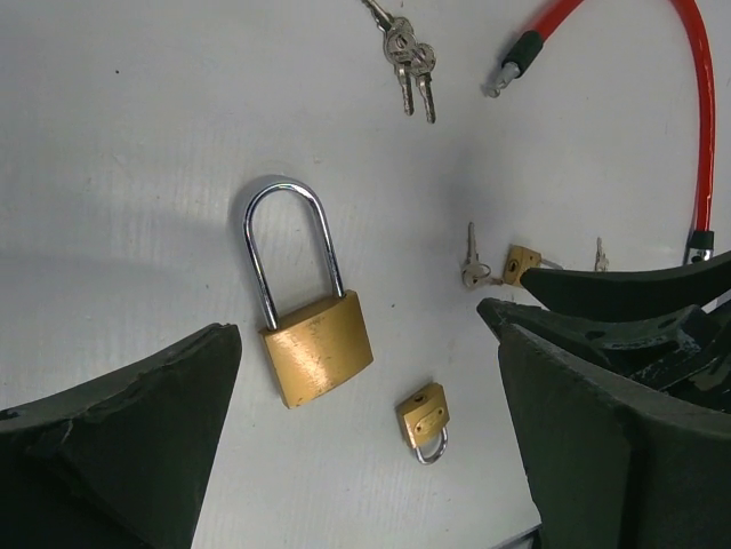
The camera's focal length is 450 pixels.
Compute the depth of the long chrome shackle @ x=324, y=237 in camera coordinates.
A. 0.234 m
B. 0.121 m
A

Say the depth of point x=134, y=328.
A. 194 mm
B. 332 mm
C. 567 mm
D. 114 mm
A

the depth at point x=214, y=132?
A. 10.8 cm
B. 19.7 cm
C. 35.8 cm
B

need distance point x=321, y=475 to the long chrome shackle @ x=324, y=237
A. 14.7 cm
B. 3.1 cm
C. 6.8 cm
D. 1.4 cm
A

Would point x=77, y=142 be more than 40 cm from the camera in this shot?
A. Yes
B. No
B

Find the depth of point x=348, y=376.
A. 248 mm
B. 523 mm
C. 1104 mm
A

